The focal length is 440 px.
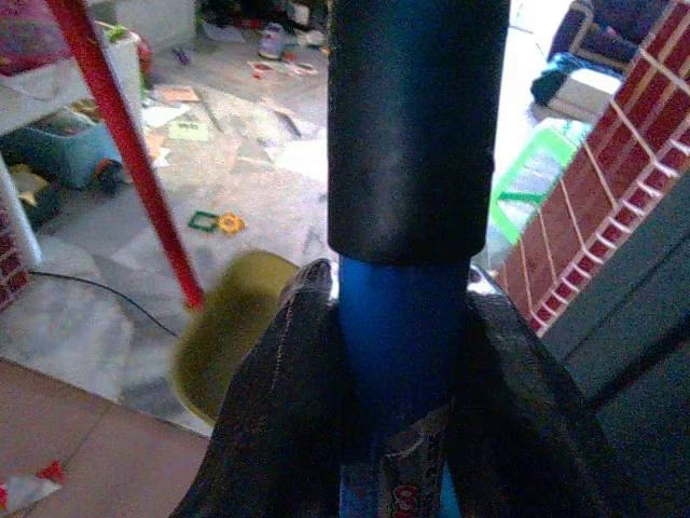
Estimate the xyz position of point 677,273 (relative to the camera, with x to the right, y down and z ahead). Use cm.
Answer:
(29.4, 1.8, 38.1)

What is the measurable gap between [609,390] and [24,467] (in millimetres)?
879

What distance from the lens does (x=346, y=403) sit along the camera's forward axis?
6.9 centimetres

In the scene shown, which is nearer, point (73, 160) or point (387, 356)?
point (387, 356)

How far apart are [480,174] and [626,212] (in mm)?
400

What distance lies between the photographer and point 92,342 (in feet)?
2.889

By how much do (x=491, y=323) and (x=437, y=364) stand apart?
0.035ft

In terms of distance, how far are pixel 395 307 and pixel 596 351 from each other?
1.604ft

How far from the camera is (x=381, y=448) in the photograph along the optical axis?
7.3cm

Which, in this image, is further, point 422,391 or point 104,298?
point 104,298

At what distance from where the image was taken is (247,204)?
4.189 feet

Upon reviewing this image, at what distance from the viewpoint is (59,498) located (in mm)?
702

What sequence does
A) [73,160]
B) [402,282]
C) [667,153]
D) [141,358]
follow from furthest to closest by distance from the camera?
1. [73,160]
2. [141,358]
3. [667,153]
4. [402,282]

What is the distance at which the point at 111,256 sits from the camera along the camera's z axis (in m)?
1.039

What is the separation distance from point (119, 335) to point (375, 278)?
977mm

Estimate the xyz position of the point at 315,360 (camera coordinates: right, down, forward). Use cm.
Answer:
(-0.4, 1.5, 6.0)

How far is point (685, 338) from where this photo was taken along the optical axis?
0.415m

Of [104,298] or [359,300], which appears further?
[104,298]

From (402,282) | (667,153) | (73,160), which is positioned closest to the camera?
(402,282)

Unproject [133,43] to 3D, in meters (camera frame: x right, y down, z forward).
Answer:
(-0.499, -0.498, 1.036)

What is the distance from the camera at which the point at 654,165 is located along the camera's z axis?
366 millimetres

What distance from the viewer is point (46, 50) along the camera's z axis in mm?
845
